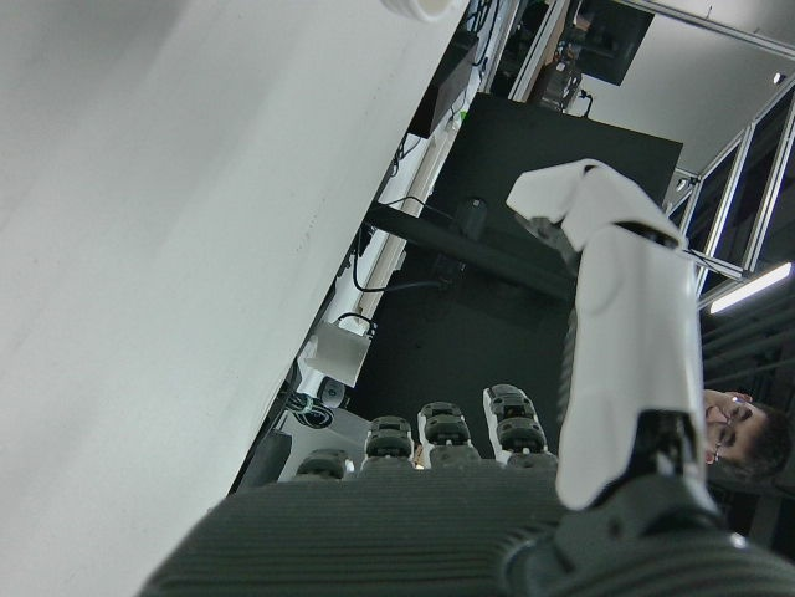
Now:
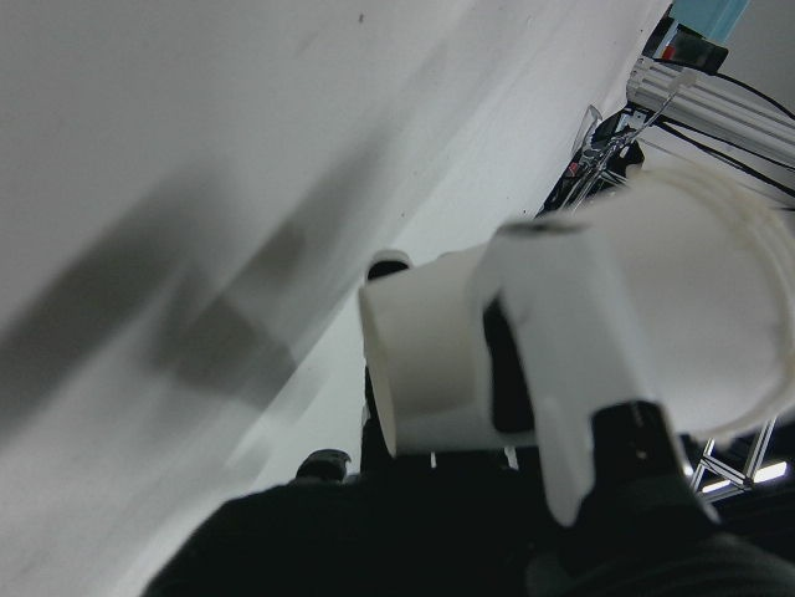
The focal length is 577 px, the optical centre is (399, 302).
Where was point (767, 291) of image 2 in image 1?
out of view
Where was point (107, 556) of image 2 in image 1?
[98, 112]
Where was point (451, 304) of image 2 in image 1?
out of view
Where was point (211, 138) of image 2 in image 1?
out of view
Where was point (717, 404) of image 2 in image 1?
out of view
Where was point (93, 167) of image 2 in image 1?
out of view
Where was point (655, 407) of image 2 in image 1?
on the gripper
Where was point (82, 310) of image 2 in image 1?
out of view
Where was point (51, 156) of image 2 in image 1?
out of view
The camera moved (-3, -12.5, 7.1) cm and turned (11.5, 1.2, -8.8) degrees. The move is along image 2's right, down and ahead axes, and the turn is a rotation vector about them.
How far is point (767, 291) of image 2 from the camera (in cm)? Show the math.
In image 1: out of view, so can't triangulate
Estimated depth ≈ 11.3 cm
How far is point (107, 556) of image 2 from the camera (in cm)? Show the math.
In image 1: (98, 112)
Lens distortion: small
With the camera's turn undone = (98, 112) rotated by (-11.5, -1.2, 8.8) degrees = (121, 190)
Shift in y = 190 - 556 = -366 px
Pixels from centre = 190 - 302 = -112 px
Depth = (focal length · move down - pixels from centre · move ahead) / shift = (577 · (-12.5) - (-112) · 7.1) / (-366) = (-7212.5 - (-795.2)) / (-366) = -6417.3 / (-366) = 17.5 cm
